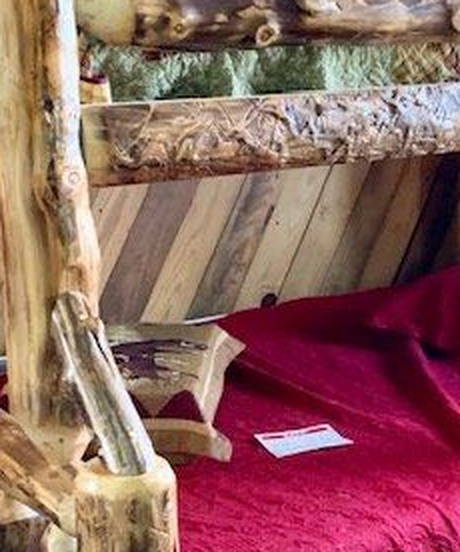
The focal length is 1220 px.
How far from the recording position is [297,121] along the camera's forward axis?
5.75ft

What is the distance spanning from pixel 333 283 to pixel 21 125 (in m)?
1.83

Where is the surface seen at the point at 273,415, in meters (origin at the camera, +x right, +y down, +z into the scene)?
(0.08, 0.26, 2.26)

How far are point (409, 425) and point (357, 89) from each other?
0.66 meters

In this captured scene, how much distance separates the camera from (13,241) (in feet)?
5.08

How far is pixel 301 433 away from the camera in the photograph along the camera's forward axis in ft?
7.03

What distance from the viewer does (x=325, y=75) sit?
1821mm

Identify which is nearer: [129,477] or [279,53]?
[129,477]

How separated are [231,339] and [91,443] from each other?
742 millimetres

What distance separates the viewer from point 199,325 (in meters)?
2.39

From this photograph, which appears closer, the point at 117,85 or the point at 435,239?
the point at 117,85

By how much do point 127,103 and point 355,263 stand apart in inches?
67.5

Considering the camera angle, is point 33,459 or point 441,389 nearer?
point 33,459

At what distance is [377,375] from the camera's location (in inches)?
98.1

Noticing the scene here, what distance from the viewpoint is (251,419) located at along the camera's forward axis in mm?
2230

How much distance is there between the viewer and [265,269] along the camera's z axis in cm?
311

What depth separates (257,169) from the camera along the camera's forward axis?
5.70ft

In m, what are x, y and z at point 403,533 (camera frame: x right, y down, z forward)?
(0.25, 0.38, 1.78)

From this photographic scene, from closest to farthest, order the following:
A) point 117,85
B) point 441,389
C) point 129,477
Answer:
point 129,477, point 117,85, point 441,389

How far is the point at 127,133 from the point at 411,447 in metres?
0.81

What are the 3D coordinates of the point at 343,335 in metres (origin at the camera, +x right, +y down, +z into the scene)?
(0.26, 0.13, 2.76)

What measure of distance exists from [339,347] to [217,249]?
483 mm

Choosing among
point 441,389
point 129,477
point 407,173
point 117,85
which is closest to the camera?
point 129,477
